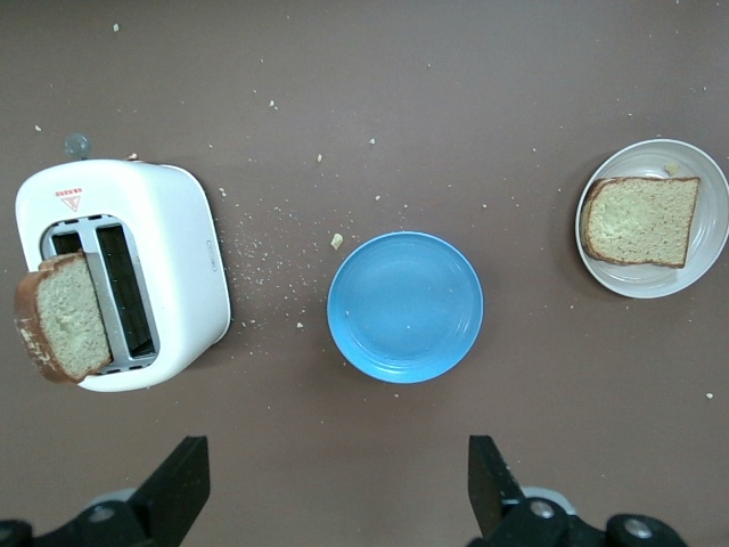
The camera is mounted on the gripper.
**I'm trying to aim at the toaster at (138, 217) — tell me the sideways and up/down shift. Answer in a sentence.**
Before approaching the toaster, the arm must first move 20.0 cm left and 9.7 cm up.

**What move in the plane at right angles to the fingers makes the tool tip face the bread at (59, 324) head-on? Answer in a sentence.**
Aligning the claw with the bread at (59, 324) in the gripper's own frame takes 24.8 cm left and 0.6 cm up.

**What two moves in the plane at right angles to the fingers would put the TCP in line with the blue plate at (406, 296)? Answer in a sentence.**
For the TCP to aim directly at the blue plate, the required in-plane correction is 5.8 cm right and 0.2 cm up.

